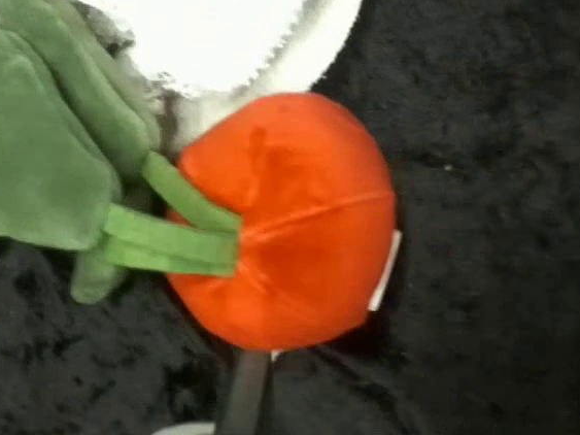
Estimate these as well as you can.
Answer this for the image: point [18, 145] closer to the camera than point [503, 53]? Yes.
Answer this for the image: point [79, 313] closer to the camera than the leafy red toy vegetable at [284, 223]? No.
Answer this for the image: point [551, 247] closer to the camera than point [239, 189]? No.
dist point [551, 247] to point [211, 22]? A rough figure will do. Tell me briefly. Around 150 mm, point to point.
Depth reading at point [211, 22]? A rough figure will do. Tell me briefly. Roughly 285 mm.
From this vantage point, how far off is point [348, 0]? A rough figure will do. Tell me briefly. Estimated at 282 mm.
Please give distance of point [348, 0] from the leafy red toy vegetable at [284, 223]. A rough figure will do. Tell me briefly. About 104 mm.
I'm wondering how far point [239, 189] is from point [18, 145]. A rough figure will do. Answer in a sentence. That's roughly 66 mm.
